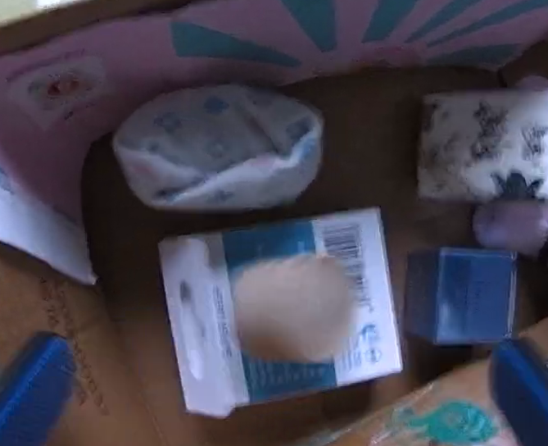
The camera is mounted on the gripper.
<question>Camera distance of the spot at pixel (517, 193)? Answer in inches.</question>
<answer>7.6</answer>
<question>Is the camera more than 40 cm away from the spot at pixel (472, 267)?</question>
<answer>no</answer>
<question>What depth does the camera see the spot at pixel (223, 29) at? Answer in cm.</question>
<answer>15.0</answer>
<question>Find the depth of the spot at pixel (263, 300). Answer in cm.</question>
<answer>19.0</answer>
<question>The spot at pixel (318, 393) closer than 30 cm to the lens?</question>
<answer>yes</answer>
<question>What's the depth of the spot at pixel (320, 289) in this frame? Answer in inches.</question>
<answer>7.5</answer>
